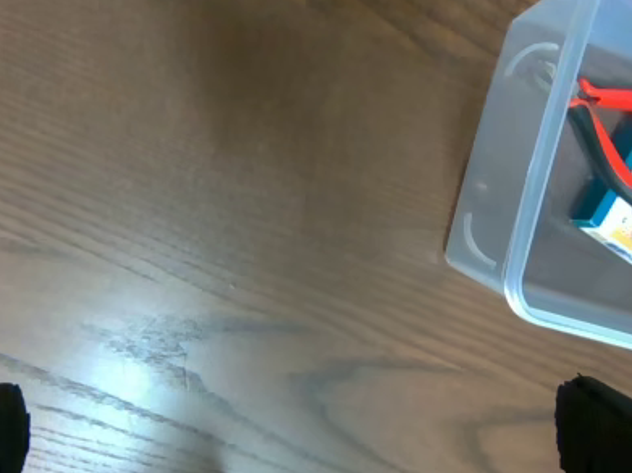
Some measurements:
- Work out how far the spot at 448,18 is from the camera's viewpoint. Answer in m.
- 0.315 m.
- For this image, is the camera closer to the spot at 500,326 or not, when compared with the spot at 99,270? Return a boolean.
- False
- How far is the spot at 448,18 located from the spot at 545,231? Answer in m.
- 0.149 m.
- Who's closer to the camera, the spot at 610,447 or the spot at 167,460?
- The spot at 610,447.
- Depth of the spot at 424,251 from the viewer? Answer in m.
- 0.327 m.
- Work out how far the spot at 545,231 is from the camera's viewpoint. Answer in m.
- 0.342 m.
